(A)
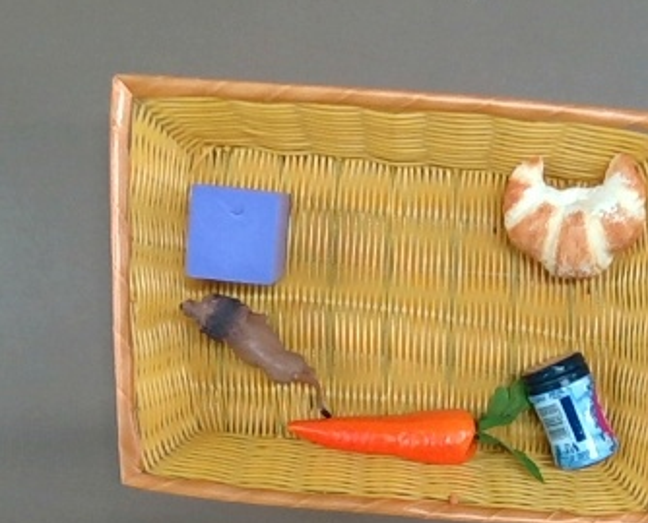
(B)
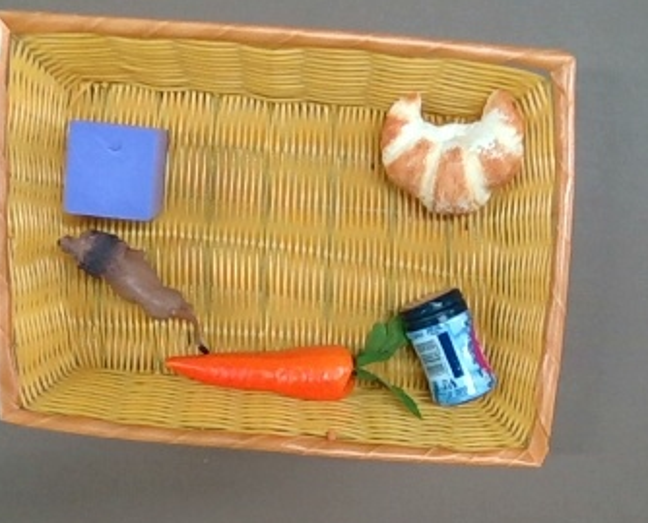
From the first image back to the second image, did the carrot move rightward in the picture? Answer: no
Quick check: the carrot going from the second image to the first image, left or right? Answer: right
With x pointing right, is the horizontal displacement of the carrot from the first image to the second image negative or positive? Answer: negative
